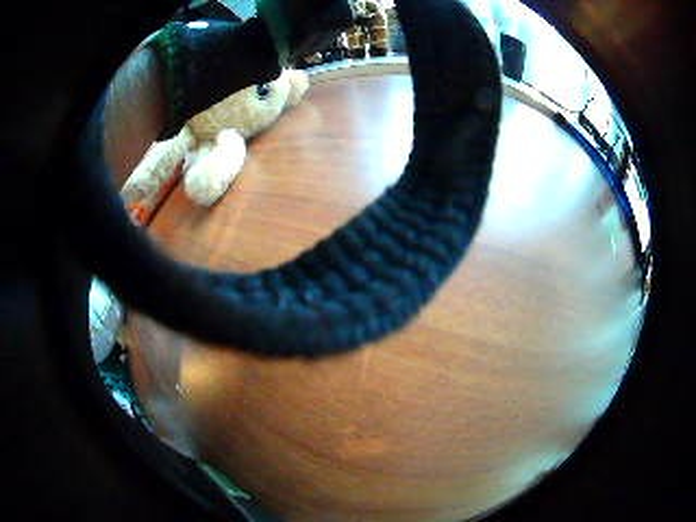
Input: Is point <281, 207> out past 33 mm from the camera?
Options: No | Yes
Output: Yes
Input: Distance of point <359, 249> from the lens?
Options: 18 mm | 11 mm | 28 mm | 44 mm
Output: 44 mm
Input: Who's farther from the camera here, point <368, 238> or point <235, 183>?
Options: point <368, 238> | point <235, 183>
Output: point <235, 183>
